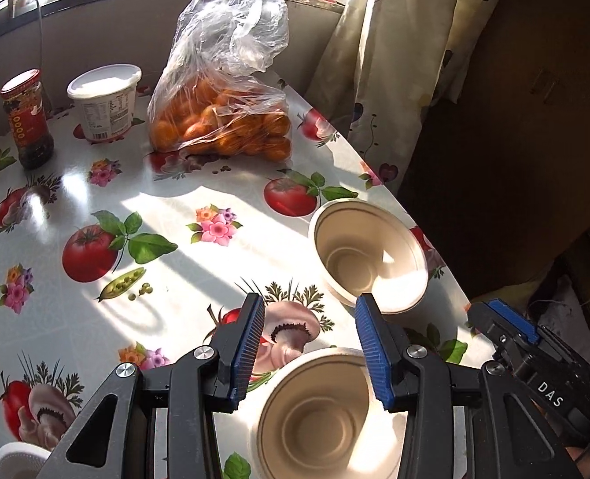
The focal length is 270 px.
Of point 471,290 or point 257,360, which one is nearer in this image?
point 257,360

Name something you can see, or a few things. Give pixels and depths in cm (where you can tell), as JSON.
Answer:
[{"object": "curtain", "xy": [402, 47], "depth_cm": 38.4}, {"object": "white paper plate", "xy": [16, 467]}, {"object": "white tub", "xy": [105, 100], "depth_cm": 25.5}, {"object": "red-lidded jar", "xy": [27, 119]}]

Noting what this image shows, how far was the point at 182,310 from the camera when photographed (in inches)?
8.65

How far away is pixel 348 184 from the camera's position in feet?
1.237

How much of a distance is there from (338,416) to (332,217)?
19.3 centimetres

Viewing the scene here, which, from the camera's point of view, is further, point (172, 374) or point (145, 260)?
point (145, 260)

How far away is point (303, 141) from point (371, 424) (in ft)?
1.276

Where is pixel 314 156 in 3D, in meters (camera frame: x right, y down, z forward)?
(0.029, -0.126, 0.396)

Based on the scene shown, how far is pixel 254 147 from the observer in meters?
0.346

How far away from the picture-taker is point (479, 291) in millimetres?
843

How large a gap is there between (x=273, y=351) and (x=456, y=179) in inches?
34.94

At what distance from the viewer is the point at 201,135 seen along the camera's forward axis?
0.315 metres

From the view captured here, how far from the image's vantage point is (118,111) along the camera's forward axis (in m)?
0.286

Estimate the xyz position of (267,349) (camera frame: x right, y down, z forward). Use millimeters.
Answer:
(-25, 95, 221)

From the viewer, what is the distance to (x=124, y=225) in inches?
9.74

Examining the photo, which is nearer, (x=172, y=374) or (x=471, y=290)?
(x=172, y=374)

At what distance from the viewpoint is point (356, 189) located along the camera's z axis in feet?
1.223

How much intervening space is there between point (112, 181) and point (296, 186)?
0.786 feet
